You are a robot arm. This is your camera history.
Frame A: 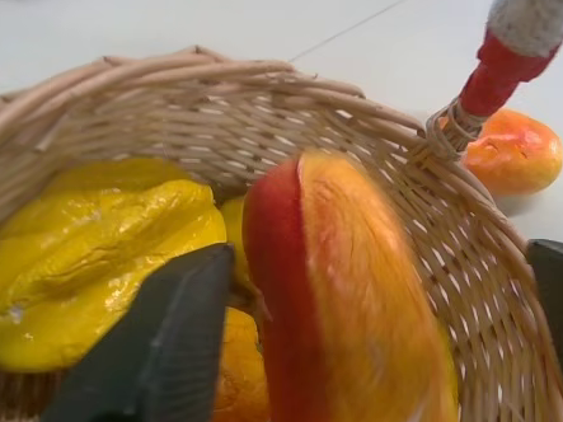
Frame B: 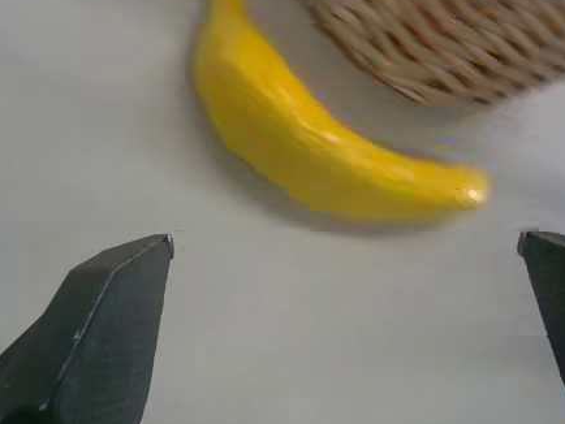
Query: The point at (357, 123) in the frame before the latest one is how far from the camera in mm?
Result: 210 mm
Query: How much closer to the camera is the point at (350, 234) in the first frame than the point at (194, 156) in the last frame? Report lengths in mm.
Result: 61 mm
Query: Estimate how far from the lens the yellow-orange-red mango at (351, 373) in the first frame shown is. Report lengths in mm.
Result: 103 mm
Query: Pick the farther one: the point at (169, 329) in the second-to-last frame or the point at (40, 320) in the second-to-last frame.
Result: the point at (40, 320) in the second-to-last frame
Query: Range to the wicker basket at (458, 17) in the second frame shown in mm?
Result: 202 mm
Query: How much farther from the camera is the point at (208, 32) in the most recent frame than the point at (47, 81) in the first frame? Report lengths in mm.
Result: 25 mm
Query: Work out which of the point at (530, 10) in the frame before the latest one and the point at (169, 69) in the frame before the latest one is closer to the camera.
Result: the point at (530, 10) in the frame before the latest one
